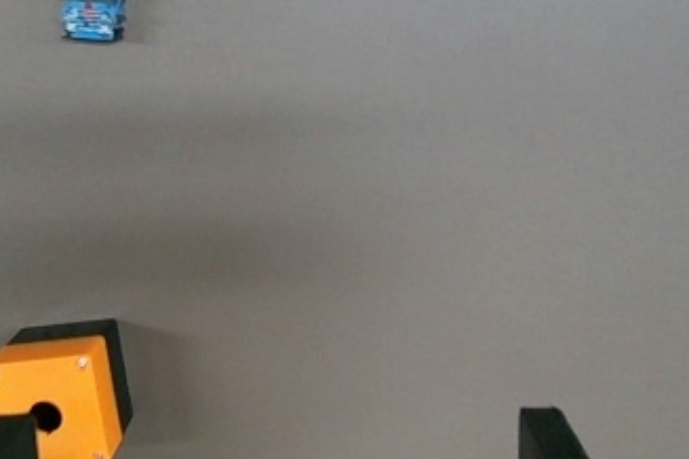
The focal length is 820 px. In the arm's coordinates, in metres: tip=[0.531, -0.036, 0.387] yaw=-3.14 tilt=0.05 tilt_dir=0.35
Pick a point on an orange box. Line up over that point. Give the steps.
Orange box: at (60, 375)
Going straight down, the gripper lands at: (337, 139)
Error right in the picture ≈ -0.176 m
Error up in the picture ≈ -0.142 m
Picture right, in the arm's axes = (cos(yaw), sin(yaw)) = (cos(-3.14), sin(-3.14)) = (-1.000, -0.002)
Picture up, in the arm's axes = (-sin(yaw), cos(yaw)) = (0.002, -1.000)
Move = error right × picture right + error up × picture up = -0.176 × (-1.000, -0.002) + (-0.142) × (0.002, -1.000) = (0.176, 0.142) m
Target = tip + move = (0.531, -0.036) + (0.176, 0.142) = (0.707, 0.106) m
Distance to move = √(0.176² + 0.142²) = 0.226 m
Lined up before the move (within 0.02 m)? 0.226 ≥ 0.02, so no
